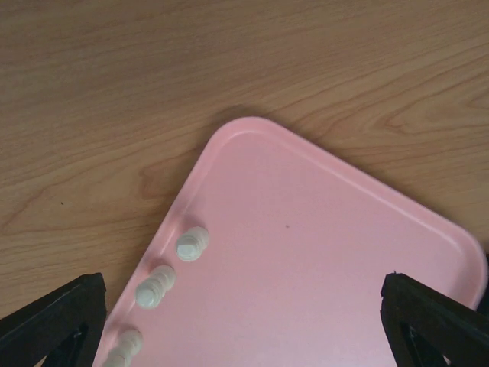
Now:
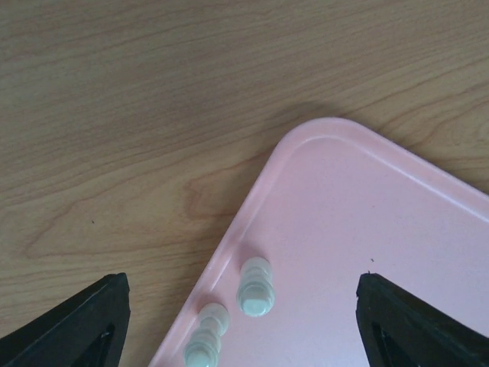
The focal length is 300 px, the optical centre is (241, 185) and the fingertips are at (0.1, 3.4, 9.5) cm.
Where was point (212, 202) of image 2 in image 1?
[161, 184]
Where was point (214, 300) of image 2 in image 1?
[163, 263]
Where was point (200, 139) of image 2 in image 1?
[152, 134]
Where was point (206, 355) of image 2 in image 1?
[152, 291]
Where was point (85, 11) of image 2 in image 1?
[56, 31]
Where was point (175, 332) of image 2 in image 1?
[131, 288]
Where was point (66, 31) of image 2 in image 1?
[40, 47]
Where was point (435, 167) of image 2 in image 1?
[333, 155]
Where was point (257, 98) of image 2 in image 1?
[197, 102]
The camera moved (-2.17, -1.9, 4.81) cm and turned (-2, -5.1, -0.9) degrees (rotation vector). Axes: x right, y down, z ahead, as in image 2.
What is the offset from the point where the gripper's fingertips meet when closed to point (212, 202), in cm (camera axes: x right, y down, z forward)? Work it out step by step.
Same point in image 1: (161, 184)
Lens distortion: small
Without the rotation = (161, 184) rotated by (2, 5.1, 0.9) degrees = (189, 173)
Shift in y = 173 - 202 = -29 px
Pixels from centre = 173 - 185 = -12 px
Depth = (focal length * move down - pixels from centre * move ahead) / shift = (300 * (-1.9) - (-12) * 4.81) / (-29) = (-570 - (-57.72)) / (-29) = -512.28 / (-29) = 17.7 cm
Right of the camera = (x - centre x) * depth / focal length = (212 - 241) * 17.7 / 300 = -1.7 cm
Down from the camera = (y - centre y) * depth / focal length = (202 - 185) * 17.7 / 300 = 1.0 cm
Offset = (right, down, depth) - fingertips = (-1.7, 1.0, 17.7) - (0.1, 3.4, 9.5) = (-1.8, -2.4, 8.2) cm
Between the fingers? no
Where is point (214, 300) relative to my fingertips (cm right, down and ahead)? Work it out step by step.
Same point in image 1: (163, 263)
Lens distortion: small
Without the rotation = (163, 263) rotated by (2, 5.1, 0.9) degrees = (190, 250)
Shift in y = 250 - 300 = -50 px
Pixels from centre = 250 - 185 = 65 px
Depth = (focal length * move down - pixels from centre * move ahead) / shift = (300 * (-1.9) - 65 * 4.81) / (-50) = (-570 - 312.65) / (-50) = -882.65 / (-50) = 17.7 cm
Right of the camera = (x - centre x) * depth / focal length = (214 - 241) * 17.7 / 300 = -1.6 cm
Down from the camera = (y - centre y) * depth / focal length = (300 - 185) * 17.7 / 300 = 6.8 cm
Offset = (right, down, depth) - fingertips = (-1.6, 6.8, 17.7) - (0.1, 3.4, 9.5) = (-1.7, 3.4, 8.2) cm
Between the fingers? no
